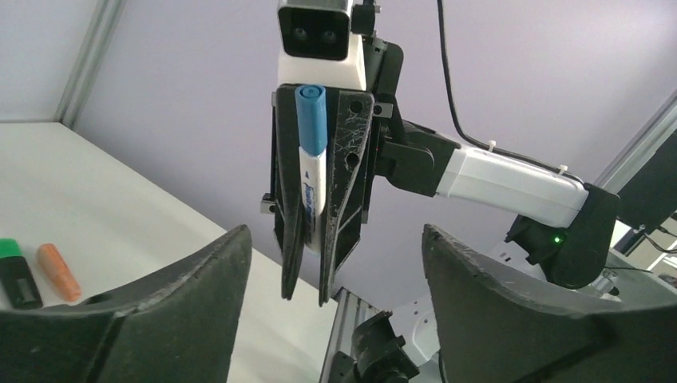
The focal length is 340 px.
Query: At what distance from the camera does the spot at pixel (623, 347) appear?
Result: 47 mm
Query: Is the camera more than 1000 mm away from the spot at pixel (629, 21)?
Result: no
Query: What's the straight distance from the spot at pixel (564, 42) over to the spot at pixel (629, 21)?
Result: 110 mm
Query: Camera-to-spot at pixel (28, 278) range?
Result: 379 mm
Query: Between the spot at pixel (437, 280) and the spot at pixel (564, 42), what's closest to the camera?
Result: the spot at pixel (437, 280)
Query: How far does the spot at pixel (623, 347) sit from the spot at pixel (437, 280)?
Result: 79 mm
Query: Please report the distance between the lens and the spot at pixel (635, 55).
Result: 626 mm
